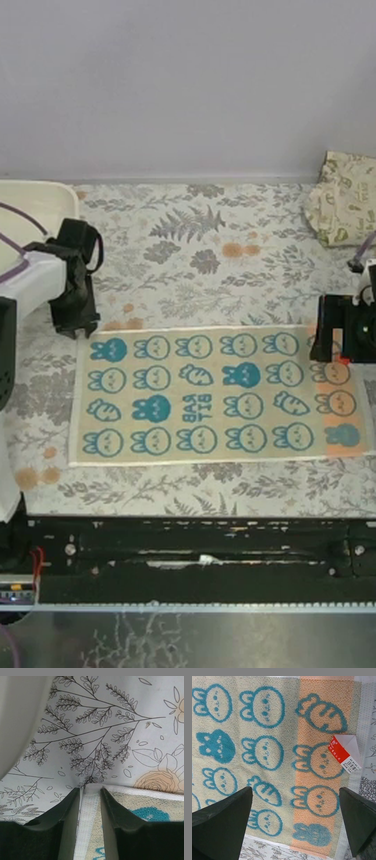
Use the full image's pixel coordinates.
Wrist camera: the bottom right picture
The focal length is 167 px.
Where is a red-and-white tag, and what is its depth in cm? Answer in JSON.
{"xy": [343, 752], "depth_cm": 19.1}
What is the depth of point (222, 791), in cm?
27.9
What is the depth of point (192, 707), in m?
0.24
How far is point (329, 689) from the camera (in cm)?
19.0
